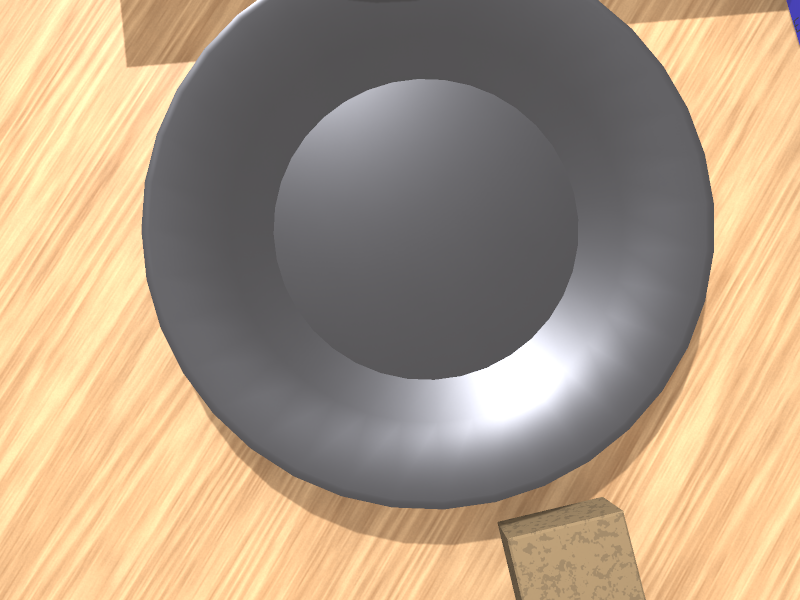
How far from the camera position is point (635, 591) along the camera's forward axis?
0.24 metres

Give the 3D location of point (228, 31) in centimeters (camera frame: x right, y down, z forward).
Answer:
(-6.8, -10.6, 26.2)

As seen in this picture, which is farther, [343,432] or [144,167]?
[144,167]

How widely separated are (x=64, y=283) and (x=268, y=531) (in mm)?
133

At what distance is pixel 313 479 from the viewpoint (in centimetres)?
24.7

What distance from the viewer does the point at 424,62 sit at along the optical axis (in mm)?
279

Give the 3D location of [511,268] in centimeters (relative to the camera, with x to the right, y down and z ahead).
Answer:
(4.6, -1.3, 27.4)

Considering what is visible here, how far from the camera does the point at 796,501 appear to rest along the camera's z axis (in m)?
0.27

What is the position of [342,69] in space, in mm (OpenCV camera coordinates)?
(-24, -96, 277)

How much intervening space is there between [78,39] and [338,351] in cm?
17.6

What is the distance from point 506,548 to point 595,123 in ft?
0.57

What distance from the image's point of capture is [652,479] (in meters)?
0.27

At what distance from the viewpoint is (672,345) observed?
0.25 meters

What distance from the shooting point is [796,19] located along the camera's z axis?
0.28 metres

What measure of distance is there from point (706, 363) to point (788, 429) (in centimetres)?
4.2

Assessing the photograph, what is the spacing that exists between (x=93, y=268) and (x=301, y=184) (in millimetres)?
94

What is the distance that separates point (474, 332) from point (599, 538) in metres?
0.09

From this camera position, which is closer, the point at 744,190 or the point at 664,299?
the point at 664,299

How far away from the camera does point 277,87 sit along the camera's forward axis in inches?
10.73

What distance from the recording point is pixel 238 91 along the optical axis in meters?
0.27
